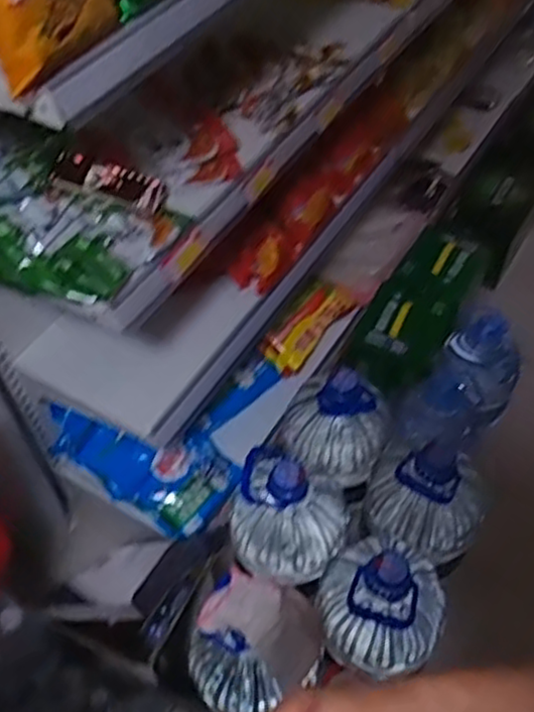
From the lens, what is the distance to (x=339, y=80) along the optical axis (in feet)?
4.228

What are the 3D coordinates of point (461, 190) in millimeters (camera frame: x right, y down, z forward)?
(581, -492, 2101)

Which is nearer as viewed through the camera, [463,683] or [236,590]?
[463,683]

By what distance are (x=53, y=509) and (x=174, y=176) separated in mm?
849

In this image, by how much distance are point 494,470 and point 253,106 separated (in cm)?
145.8

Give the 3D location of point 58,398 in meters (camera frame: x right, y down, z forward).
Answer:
(-0.382, 0.080, 1.301)

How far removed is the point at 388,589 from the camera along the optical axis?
1120mm

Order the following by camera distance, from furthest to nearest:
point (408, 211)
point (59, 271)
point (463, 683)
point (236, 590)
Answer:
point (408, 211) → point (236, 590) → point (59, 271) → point (463, 683)

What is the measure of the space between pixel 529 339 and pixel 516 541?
0.638 meters

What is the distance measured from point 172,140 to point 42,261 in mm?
315

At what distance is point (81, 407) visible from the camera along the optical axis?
1.283 meters

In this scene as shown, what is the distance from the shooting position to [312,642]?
3.632 ft

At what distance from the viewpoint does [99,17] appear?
0.712 meters

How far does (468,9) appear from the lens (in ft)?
6.182

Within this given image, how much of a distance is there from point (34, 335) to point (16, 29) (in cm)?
67.3

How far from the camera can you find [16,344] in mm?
1227

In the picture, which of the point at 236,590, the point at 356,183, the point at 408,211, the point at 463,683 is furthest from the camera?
the point at 408,211

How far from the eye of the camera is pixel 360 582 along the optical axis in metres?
1.157

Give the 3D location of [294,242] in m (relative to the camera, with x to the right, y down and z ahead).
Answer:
(0.058, -0.232, 1.456)

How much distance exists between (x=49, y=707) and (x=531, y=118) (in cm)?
202.9

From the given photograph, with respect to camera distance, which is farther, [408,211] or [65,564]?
[408,211]

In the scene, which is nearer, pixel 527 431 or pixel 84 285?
pixel 84 285

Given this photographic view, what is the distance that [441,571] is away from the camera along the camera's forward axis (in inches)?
53.26
